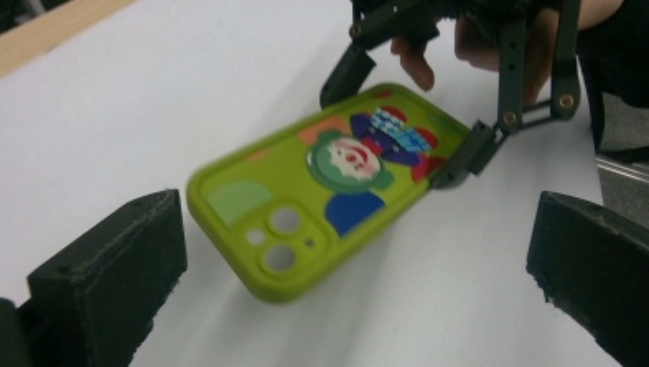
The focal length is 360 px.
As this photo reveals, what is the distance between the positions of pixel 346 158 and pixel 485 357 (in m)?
0.14

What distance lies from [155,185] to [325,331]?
0.501 feet

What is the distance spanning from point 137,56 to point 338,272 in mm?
282

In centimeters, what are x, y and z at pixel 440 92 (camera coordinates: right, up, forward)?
(11.4, 8.9, 34.9)

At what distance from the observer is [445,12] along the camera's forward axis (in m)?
0.19

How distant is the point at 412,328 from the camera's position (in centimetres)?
20.7

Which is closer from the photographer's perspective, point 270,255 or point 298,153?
point 270,255

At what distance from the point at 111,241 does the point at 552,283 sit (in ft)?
0.31

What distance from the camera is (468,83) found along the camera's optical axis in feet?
1.19

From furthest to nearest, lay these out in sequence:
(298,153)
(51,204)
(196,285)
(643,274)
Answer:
(51,204)
(196,285)
(298,153)
(643,274)

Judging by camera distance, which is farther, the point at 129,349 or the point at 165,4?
the point at 165,4

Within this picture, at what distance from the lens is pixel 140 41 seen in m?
0.35

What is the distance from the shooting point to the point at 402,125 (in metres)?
0.20

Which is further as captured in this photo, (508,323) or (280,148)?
(508,323)

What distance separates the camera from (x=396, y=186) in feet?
0.58

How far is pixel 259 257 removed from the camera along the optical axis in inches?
5.65

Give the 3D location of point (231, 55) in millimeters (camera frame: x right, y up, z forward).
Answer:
(-92, 128, 353)

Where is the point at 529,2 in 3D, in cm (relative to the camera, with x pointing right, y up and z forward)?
(9.1, 8.0, 15.6)

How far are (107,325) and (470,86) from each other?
0.37 metres

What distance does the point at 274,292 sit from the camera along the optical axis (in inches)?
5.38

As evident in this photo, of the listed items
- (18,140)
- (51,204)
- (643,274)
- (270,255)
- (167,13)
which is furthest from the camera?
(167,13)

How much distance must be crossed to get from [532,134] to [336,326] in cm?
25.4

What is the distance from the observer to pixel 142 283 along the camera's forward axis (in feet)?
0.23
